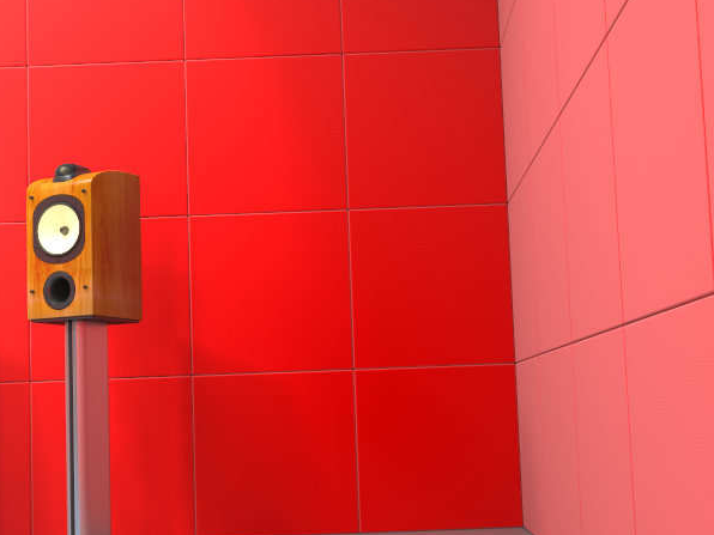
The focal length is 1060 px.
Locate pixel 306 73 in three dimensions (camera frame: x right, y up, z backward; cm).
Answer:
(-16, 61, -339)

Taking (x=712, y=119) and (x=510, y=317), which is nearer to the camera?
(x=712, y=119)

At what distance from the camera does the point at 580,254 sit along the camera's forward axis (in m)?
2.13

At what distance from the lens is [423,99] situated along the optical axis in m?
3.37

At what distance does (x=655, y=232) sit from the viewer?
5.06ft

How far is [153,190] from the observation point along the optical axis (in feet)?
11.0

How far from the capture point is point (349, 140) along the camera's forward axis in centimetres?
336

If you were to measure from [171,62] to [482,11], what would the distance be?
997 millimetres

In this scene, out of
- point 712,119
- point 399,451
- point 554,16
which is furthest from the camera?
point 399,451

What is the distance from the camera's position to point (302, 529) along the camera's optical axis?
3.20 m

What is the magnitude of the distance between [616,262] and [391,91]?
170cm

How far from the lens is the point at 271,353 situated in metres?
3.28

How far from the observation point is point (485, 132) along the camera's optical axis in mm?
3353

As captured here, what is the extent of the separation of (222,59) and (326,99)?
356 millimetres

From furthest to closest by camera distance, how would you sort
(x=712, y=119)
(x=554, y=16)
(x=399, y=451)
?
1. (x=399, y=451)
2. (x=554, y=16)
3. (x=712, y=119)

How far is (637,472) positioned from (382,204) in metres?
1.76

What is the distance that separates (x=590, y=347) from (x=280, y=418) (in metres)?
1.41

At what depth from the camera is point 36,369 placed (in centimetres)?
329

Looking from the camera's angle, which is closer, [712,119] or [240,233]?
[712,119]

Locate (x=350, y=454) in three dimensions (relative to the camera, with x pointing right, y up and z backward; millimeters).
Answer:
(-20, -572, -3231)

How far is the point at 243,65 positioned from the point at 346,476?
1.33 meters

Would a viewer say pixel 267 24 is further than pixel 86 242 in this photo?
Yes

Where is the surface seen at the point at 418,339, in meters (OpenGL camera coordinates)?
(0.19, -0.22, -3.27)
